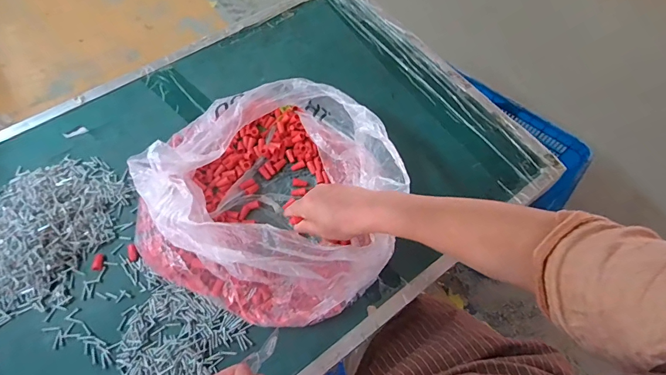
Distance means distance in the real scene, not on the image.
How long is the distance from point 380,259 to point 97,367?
1.233ft

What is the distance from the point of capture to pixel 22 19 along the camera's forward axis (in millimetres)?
1883

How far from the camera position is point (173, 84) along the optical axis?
2.253 ft

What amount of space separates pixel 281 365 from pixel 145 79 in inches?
21.40

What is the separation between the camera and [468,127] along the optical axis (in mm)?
665

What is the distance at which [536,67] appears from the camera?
1.566m

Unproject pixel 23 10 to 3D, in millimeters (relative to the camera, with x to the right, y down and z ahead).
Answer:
(-1552, -888, 1903)

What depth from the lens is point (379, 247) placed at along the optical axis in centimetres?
48.0

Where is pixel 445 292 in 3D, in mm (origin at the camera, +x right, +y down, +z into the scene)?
(380, 354, 1286)

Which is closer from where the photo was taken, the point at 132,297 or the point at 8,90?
the point at 132,297

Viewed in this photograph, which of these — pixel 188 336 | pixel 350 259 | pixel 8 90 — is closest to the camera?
pixel 350 259

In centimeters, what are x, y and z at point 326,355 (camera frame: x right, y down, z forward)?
(-0.9, 21.9, 49.5)

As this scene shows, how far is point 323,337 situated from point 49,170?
0.484 meters

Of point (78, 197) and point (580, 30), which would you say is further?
point (580, 30)

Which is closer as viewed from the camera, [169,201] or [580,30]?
[169,201]

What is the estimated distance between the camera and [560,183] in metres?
1.097

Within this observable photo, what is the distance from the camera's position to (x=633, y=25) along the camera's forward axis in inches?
49.66

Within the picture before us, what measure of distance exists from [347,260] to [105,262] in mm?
349

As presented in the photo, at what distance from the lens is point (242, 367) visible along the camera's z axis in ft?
1.283

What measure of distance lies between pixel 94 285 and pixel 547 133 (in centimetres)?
127.0

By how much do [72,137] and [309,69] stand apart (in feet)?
1.392

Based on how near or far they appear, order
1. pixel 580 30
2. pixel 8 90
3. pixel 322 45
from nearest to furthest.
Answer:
pixel 322 45 < pixel 580 30 < pixel 8 90

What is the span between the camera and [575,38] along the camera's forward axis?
4.460ft
